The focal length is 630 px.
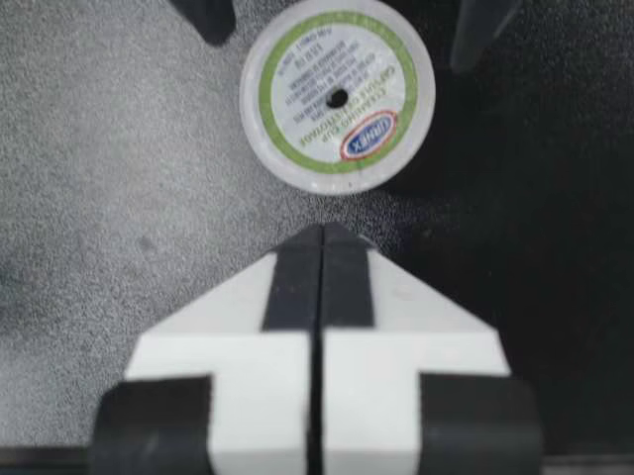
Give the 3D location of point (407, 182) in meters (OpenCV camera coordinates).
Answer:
(0.029, -0.020, 0.195)

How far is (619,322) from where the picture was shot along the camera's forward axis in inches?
7.30

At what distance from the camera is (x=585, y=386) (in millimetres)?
188

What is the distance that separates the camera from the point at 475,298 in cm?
19.3

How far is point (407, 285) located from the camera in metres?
0.09

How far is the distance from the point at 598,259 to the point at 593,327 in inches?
0.79

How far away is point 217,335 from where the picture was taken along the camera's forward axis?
71 millimetres

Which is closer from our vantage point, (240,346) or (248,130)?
(240,346)

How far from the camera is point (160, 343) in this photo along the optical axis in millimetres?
70

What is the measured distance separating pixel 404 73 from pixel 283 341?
11.3 centimetres

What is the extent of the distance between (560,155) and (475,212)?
0.03 metres

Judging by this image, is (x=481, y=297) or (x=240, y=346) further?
(x=481, y=297)

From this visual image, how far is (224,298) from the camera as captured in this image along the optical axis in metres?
0.08

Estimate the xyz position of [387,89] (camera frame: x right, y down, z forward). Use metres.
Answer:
(0.019, -0.041, 0.166)

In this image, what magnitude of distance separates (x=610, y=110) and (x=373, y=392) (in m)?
0.15

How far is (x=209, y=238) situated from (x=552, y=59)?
0.12m

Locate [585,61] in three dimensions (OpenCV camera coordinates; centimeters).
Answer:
(7.9, -5.4, 18.4)

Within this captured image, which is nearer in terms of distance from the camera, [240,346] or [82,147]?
[240,346]

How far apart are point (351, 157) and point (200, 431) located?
0.388 feet

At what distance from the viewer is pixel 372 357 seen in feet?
0.22

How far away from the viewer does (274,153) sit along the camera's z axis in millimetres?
171
